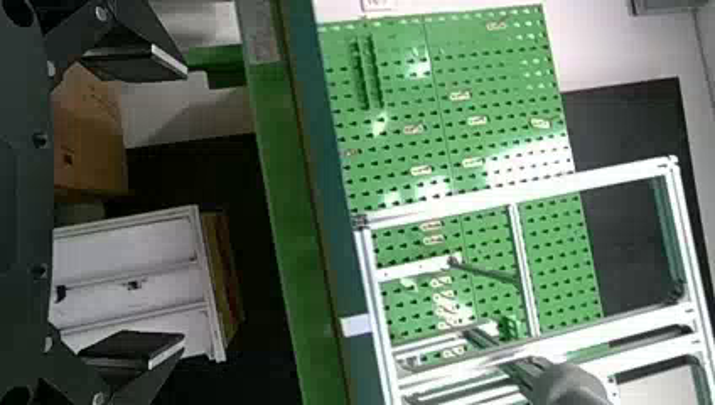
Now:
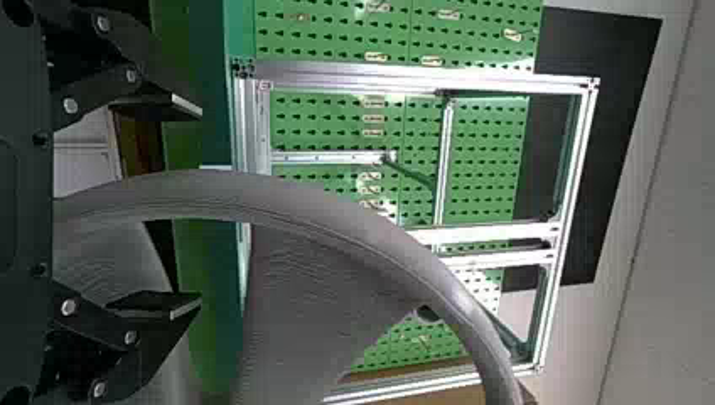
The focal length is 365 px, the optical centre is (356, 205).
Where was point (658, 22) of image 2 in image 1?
[676, 80]
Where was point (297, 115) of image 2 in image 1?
hidden
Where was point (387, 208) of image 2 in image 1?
[464, 311]
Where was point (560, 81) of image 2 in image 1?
[639, 168]
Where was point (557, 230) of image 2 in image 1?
[693, 311]
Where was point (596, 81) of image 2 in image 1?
[673, 159]
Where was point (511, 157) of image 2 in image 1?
[577, 233]
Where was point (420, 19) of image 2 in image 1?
[453, 130]
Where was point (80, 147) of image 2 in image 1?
[182, 310]
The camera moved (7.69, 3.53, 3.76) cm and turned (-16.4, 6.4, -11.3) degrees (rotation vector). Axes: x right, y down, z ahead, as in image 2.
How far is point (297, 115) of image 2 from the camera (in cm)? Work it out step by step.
Same point in image 1: hidden, so can't triangulate
Depth by eye ≈ 117.7 cm
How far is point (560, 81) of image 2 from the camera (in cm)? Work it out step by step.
Same point in image 1: (639, 168)
Lens distortion: small
Corrected for the turn = (639, 168) rotated by (16.4, -6.4, 11.3) degrees = (602, 117)
Shift in x = 602 - 560 = 42 px
Pixels from centre = 602 - 356 = 246 px
Depth = (focal length · move right - pixels from centre · move ahead) / shift = (365 · 7.69 - 246 · 3.76) / 42 = (2806.85 - 924.96) / 42 = 1881.89 / 42 = 44.8 cm
